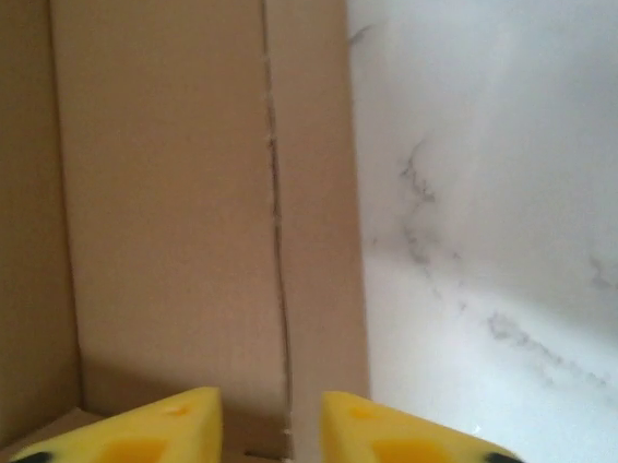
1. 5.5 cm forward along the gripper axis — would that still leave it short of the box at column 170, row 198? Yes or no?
Yes
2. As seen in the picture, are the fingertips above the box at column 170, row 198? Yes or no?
No.
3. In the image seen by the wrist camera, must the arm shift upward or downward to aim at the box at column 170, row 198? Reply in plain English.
Move the hand up.
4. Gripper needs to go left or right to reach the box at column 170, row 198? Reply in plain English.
I'd say left.
